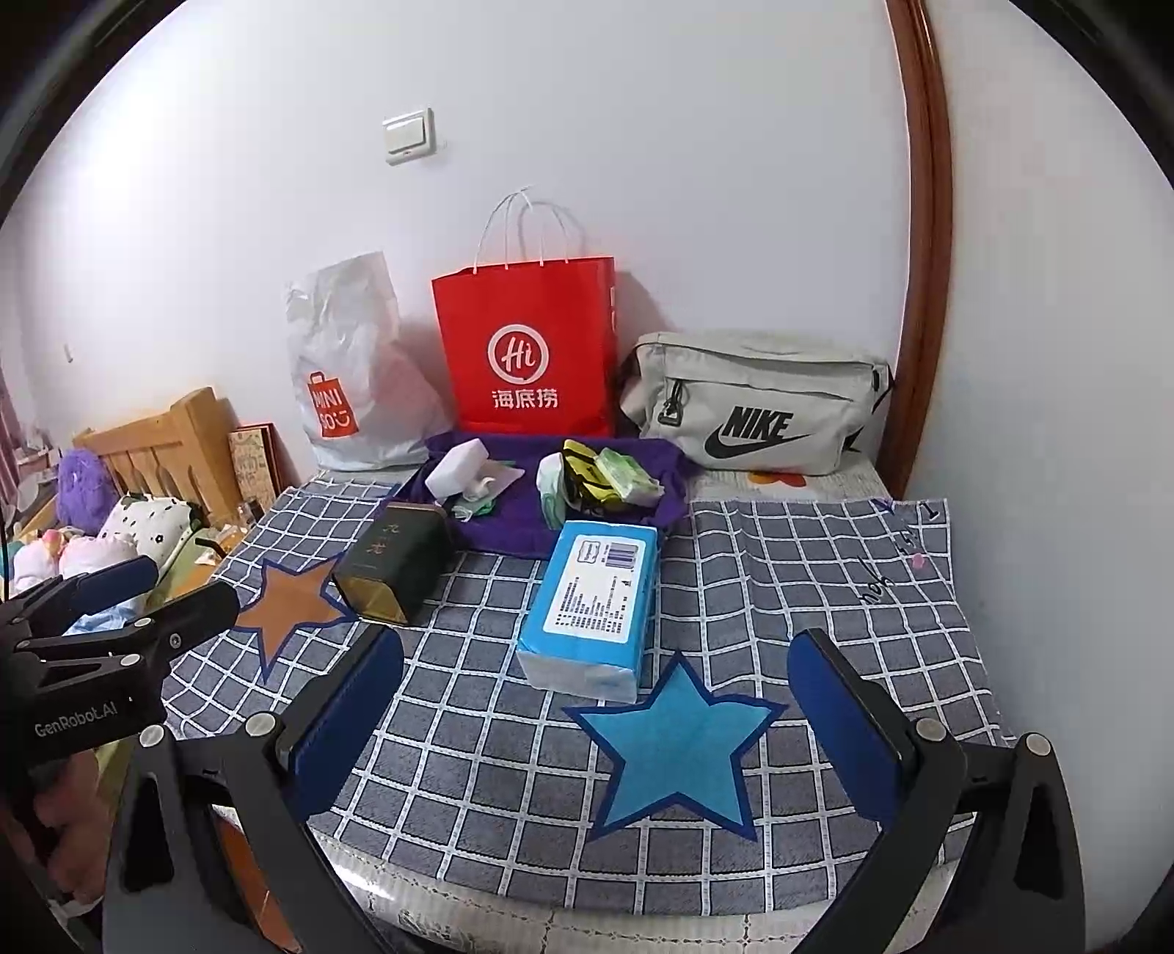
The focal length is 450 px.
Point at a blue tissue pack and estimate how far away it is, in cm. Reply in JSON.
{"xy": [580, 641], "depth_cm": 32.2}
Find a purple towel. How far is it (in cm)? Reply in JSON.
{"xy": [662, 459], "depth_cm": 58.3}
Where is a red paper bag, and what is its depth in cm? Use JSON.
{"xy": [527, 332], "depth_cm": 56.6}
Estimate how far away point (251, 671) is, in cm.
34.2
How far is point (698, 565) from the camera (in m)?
0.462
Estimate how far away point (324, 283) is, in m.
0.463
